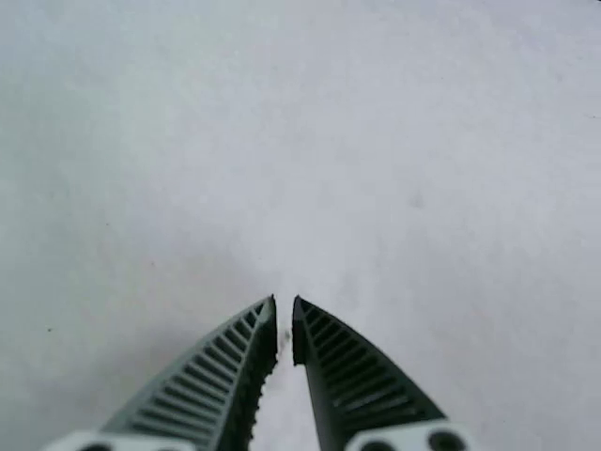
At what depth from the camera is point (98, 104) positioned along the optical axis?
20.4 cm

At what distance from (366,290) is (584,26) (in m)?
0.249

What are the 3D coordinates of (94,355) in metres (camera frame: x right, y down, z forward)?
(-0.081, 0.051, 0.167)

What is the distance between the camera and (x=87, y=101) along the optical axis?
0.665 feet

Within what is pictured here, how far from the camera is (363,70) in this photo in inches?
9.33

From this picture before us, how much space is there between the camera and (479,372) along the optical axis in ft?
0.611

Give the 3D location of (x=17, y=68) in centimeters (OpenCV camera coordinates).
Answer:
(-13.4, -7.5, 20.0)

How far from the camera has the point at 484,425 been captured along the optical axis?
7.02 inches

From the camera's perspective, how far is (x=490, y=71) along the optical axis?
24.9cm

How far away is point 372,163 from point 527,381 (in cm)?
12.2

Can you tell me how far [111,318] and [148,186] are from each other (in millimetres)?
61

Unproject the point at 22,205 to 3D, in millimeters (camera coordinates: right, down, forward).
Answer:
(-117, -9, 179)

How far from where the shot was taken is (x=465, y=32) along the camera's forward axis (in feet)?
0.854

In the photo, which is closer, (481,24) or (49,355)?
(49,355)

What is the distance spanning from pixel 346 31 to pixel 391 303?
0.159m

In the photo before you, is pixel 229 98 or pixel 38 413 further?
pixel 229 98

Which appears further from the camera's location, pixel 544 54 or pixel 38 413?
pixel 544 54

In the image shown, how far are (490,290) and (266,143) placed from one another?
128 millimetres

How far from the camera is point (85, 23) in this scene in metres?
0.220

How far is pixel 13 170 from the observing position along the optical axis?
0.183 m

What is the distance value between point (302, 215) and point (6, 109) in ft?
0.467
